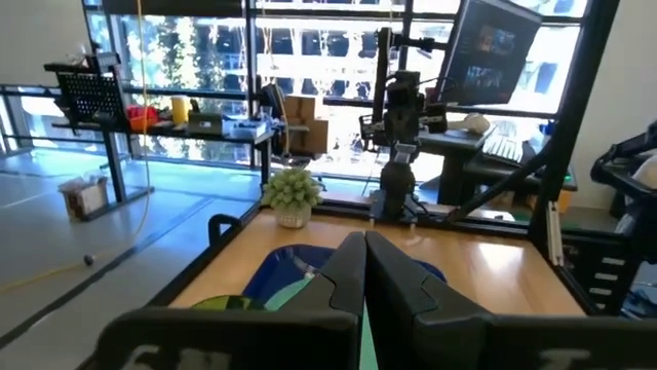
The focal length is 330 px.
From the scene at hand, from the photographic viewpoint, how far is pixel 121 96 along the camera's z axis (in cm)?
201.5

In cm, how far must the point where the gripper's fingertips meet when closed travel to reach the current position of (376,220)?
78.1

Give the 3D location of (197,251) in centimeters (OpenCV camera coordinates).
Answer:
(-88.0, 41.8, 217.9)

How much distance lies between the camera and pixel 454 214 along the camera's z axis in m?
0.867

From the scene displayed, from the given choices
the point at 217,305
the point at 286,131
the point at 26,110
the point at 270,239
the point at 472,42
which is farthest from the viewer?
the point at 26,110

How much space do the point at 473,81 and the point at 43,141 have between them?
4.380 m

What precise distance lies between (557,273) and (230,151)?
3.252 meters

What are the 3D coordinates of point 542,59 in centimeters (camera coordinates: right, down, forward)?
(188.4, -114.7, 293.5)

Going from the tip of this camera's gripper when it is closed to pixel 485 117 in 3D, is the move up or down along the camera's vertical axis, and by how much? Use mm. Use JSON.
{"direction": "up", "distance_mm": 295}

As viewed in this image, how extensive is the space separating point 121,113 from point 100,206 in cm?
94.2

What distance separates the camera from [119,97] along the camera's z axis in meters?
2.015

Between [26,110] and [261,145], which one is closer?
[261,145]

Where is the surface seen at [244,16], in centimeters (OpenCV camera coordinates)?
(-79.5, -156.6, 303.0)

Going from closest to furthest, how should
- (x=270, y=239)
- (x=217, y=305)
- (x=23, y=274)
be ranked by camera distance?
(x=217, y=305) → (x=270, y=239) → (x=23, y=274)

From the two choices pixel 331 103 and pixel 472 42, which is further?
pixel 331 103

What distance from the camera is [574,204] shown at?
308.8cm

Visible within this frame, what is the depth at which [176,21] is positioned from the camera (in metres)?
3.195

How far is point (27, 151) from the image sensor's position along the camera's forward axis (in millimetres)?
3667

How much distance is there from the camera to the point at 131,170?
340.2 centimetres

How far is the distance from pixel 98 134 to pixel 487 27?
367.0 centimetres

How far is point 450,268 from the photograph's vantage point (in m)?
0.703

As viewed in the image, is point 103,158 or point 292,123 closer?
point 292,123

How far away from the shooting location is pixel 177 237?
2.312 m

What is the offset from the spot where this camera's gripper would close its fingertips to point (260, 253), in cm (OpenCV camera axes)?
(-16.4, 12.2, 60.7)

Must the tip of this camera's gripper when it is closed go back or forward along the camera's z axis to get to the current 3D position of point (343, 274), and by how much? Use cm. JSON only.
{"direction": "back", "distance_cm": 3.6}

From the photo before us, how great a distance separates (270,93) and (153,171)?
173.9 cm

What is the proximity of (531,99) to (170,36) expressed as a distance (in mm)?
3513
